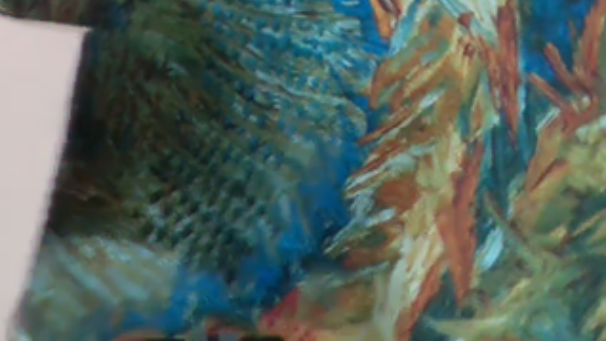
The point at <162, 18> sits 41 cm from the camera.
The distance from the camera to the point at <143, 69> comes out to 42 cm.
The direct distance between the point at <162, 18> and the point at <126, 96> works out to 4 cm.
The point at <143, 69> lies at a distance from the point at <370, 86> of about 11 cm.
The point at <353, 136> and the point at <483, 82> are 7 cm apart.
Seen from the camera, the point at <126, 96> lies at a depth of 42 cm.
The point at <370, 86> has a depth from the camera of 42 cm.
